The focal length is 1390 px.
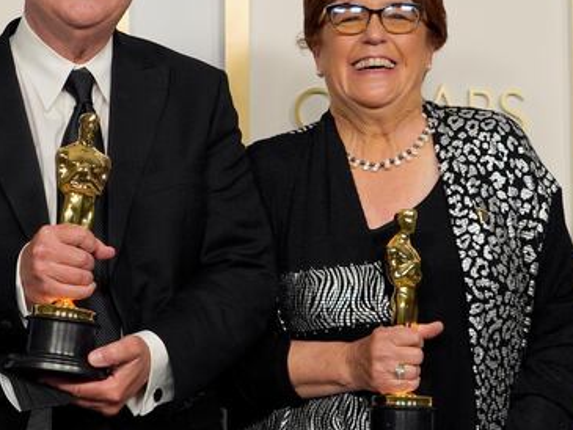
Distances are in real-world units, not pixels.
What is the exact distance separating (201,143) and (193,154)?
24 mm

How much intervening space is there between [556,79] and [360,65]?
86 cm

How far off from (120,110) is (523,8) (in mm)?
1212

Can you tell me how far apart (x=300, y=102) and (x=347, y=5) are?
2.25 feet

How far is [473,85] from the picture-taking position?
2.75 meters

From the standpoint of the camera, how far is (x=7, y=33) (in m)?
1.90

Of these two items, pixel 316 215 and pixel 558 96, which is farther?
pixel 558 96

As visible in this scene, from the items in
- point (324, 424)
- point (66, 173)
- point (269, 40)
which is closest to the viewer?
point (66, 173)

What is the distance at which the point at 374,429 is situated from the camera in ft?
6.03

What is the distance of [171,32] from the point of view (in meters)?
2.68

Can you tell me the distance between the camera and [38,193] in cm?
172

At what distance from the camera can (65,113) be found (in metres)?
1.81

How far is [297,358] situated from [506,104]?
988 mm

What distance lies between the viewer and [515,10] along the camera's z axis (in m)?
2.77

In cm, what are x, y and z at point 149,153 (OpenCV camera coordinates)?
(-18, -8, 179)

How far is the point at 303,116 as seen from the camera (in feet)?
8.90

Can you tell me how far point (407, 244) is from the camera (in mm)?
1846

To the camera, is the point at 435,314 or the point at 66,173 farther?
the point at 435,314

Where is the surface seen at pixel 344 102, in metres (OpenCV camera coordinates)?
(0.09, -0.17, 2.07)

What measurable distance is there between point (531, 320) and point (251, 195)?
1.54 feet

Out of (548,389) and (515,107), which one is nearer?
(548,389)

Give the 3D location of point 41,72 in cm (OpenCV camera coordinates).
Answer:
(-33, -19, 184)

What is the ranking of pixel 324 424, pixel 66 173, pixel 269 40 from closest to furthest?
pixel 66 173, pixel 324 424, pixel 269 40
